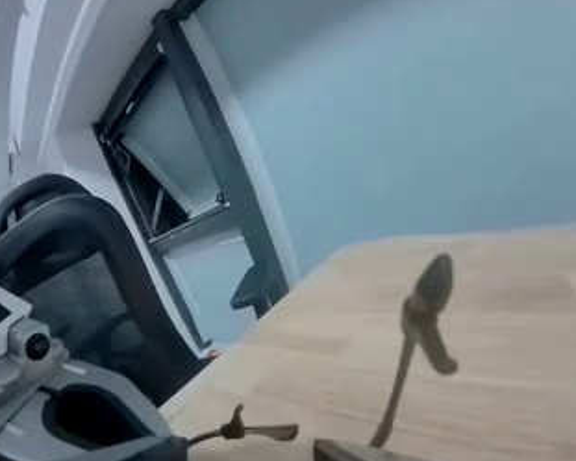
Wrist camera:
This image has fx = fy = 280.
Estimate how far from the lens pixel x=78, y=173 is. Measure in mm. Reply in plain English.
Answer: From the lens, pixel x=78, y=173 is about 1480 mm away.
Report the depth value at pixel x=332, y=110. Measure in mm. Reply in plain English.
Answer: Pixel x=332, y=110 lies at roughly 953 mm from the camera.
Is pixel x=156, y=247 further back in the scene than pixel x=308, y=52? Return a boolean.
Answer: True
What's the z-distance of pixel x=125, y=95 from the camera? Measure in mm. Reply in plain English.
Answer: The camera is separated from pixel x=125, y=95 by 1356 mm.
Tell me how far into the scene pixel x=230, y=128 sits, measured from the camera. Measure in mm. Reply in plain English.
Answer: The distance between the camera and pixel x=230, y=128 comes out to 1159 mm.
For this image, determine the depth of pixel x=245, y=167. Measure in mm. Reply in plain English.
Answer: Pixel x=245, y=167 appears at a camera distance of 1179 mm.
